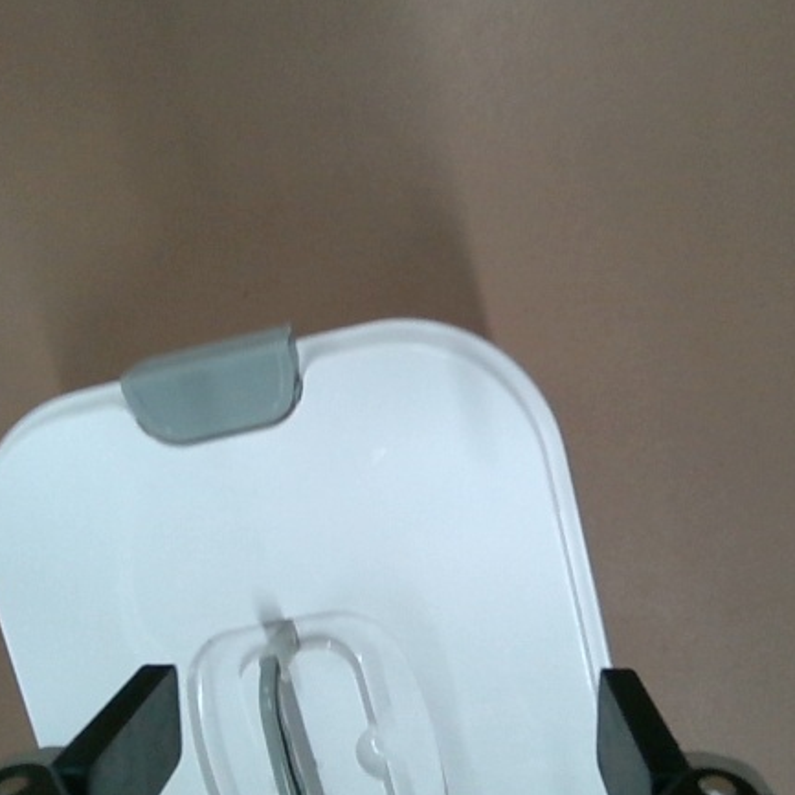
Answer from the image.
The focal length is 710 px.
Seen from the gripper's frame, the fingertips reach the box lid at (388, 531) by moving 0.7cm left, 1.9cm up and 10.1cm forward.
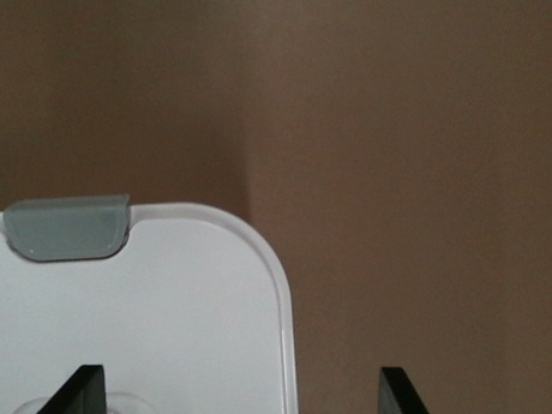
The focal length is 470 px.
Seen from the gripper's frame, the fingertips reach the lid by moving 3.7cm left, 0.0cm up and 8.9cm forward.
